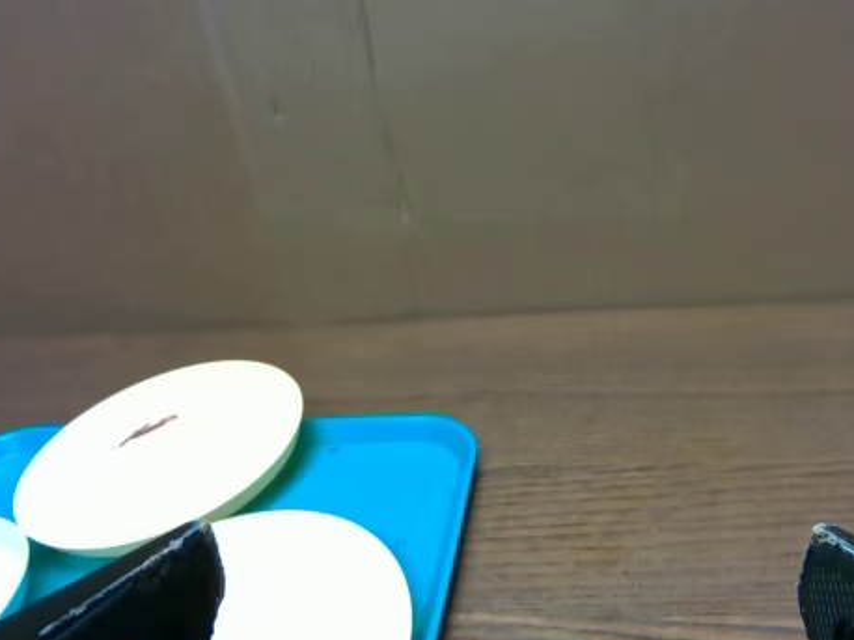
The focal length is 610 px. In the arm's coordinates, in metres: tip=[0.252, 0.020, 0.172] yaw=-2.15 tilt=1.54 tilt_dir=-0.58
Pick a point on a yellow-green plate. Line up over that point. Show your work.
Yellow-green plate: pixel (161, 454)
Where the gripper would land: below the picture
Error right in the picture ≈ -0.276 m
Error up in the picture ≈ 0.287 m
Picture right, in the arm's axes = (cos(yaw), sin(yaw)) = (cos(-2.15), sin(-2.15)) = (-0.547, -0.837)
Picture up, in the arm's axes = (-sin(yaw), cos(yaw)) = (0.837, -0.547)
Move = error right · picture right + error up · picture up = -0.276 · (-0.547, -0.837) + 0.287 · (0.837, -0.547) = (0.391, 0.074) m
New position = tip + move = (0.252, 0.020) + (0.391, 0.074) = (0.643, 0.094) m
Length of the move = √(0.391² + 0.074²) = 0.398 m
Lined up before moving (within 0.02 m)? 0.398 ≥ 0.02, so no
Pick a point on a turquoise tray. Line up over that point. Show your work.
Turquoise tray: pixel (429, 465)
Where the gripper would land: below the picture
Error right in the picture ≈ -0.073 m
Error up in the picture ≈ 0.257 m
Picture right, in the arm's axes = (cos(yaw), sin(yaw)) = (cos(-2.15), sin(-2.15)) = (-0.547, -0.837)
Picture up, in the arm's axes = (-sin(yaw), cos(yaw)) = (0.837, -0.547)
Move = error right · picture right + error up · picture up = -0.073 · (-0.547, -0.837) + 0.257 · (0.837, -0.547) = (0.255, -0.079) m
New position = tip + move = (0.252, 0.020) + (0.255, -0.079) = (0.507, -0.059) m
Length of the move = √(0.255² + (-0.079)²) = 0.267 m
Lined up before moving (within 0.02 m)? 0.267 ≥ 0.02, so no
